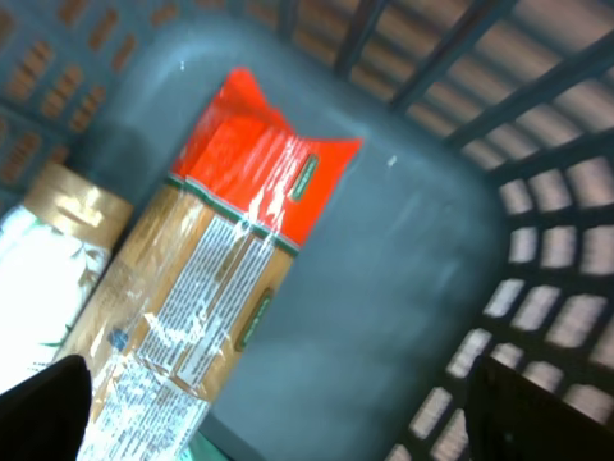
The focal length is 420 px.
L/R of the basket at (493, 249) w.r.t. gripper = right
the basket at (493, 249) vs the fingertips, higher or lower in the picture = higher
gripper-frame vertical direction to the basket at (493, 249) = down
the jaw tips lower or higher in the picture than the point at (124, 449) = higher
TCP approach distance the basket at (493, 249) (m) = 0.13
